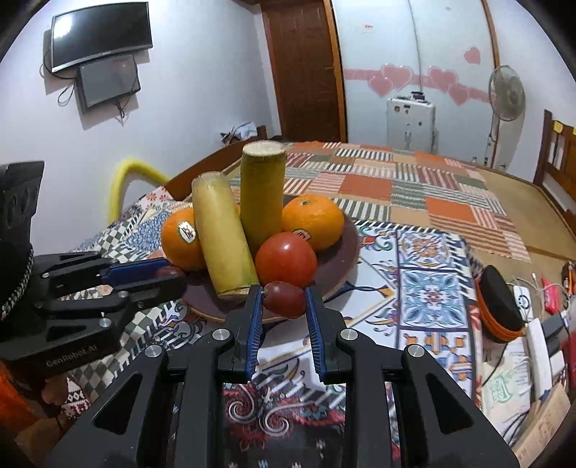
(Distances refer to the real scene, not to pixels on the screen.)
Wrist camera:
Between pixel (359, 136) and pixel (448, 300), what's the distance? Reply in plain English. Somewhere around 80 in.
For this image, determine the depth of pixel (194, 144). Reply in plain English. 61 in from the camera.
From where this photo was taken, how far away is pixel (231, 102)? Reply in plain English. 73 in or so.
From where the camera is, is pixel (220, 271) the more distant one compared to pixel (359, 136)? (yes/no) no
Pixel (448, 300) is how far from the camera? Reply in plain English. Close to 6 in.
Check whether the distance from the camera to pixel (440, 322) is below 3.2 in. (yes/no) no
Give me the depth of pixel (365, 189). Reply in plain English. About 28 in.
Give me the direct distance from pixel (365, 189) to pixel (220, 271). Reply in plain English. They're about 26 in apart.
